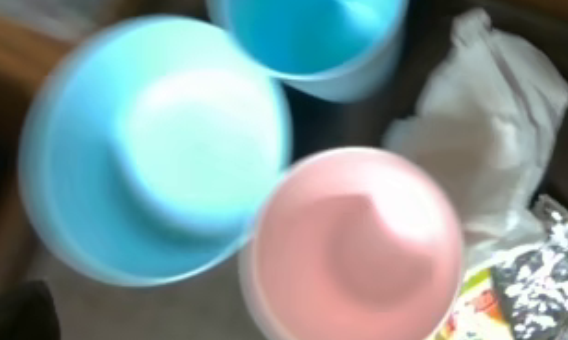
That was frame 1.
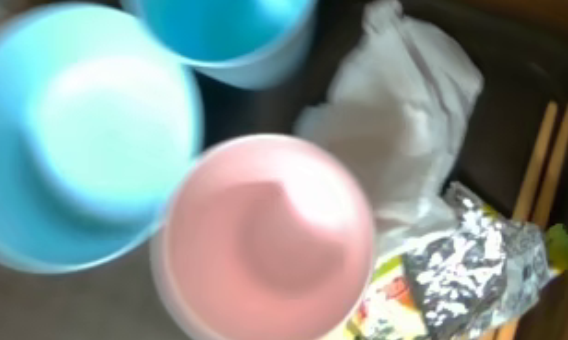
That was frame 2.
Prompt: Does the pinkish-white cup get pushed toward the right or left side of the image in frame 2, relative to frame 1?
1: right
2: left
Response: 2: left

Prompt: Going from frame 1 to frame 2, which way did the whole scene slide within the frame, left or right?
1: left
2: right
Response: 1: left

